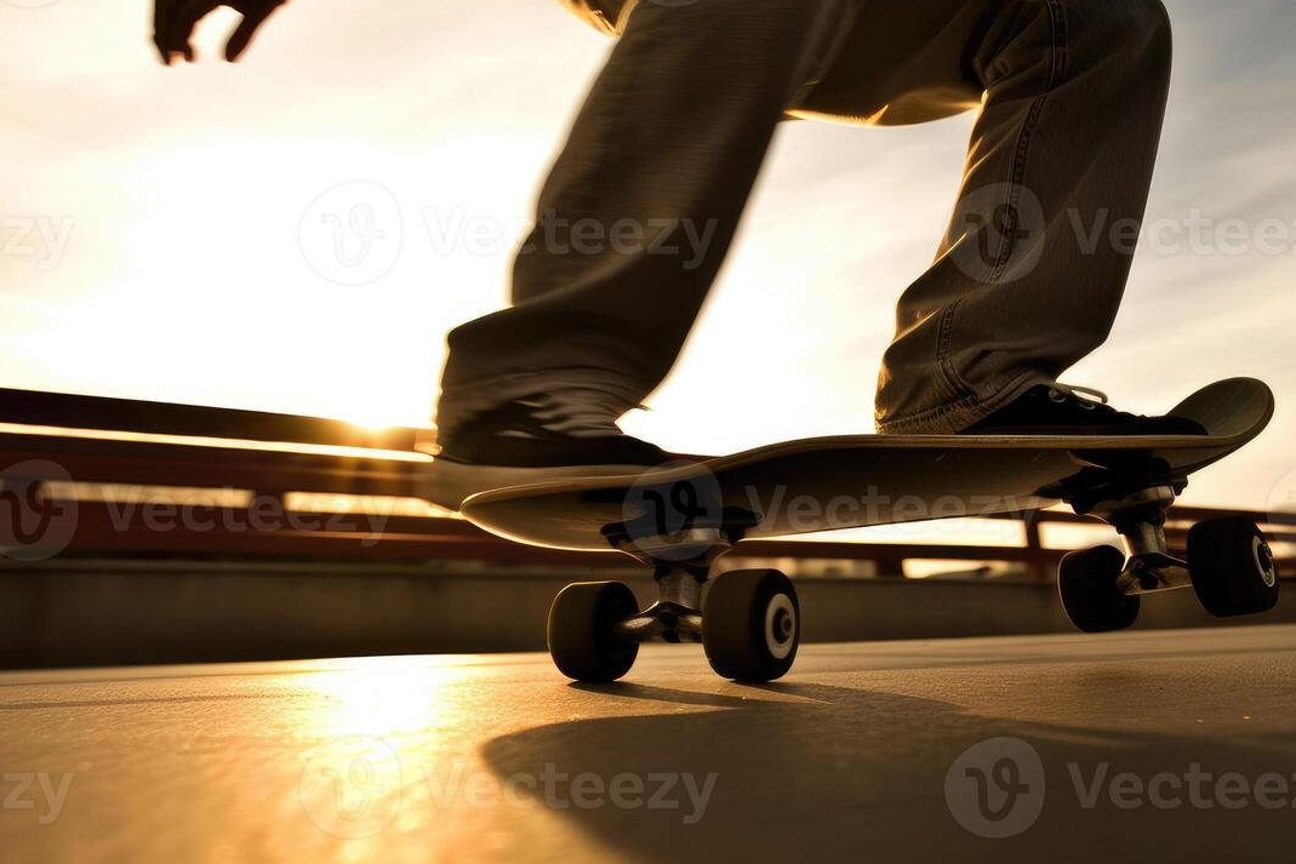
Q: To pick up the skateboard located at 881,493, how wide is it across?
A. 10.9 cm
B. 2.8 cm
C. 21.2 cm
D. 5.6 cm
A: C
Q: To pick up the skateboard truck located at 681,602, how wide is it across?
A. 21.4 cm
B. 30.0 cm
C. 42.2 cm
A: A
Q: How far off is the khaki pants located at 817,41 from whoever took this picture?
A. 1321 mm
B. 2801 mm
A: A
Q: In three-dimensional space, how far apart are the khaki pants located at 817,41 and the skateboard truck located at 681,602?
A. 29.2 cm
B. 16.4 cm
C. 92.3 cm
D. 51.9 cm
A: D
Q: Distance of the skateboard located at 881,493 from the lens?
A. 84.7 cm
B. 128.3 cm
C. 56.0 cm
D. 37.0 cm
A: B
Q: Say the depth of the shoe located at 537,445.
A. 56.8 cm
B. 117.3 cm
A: B
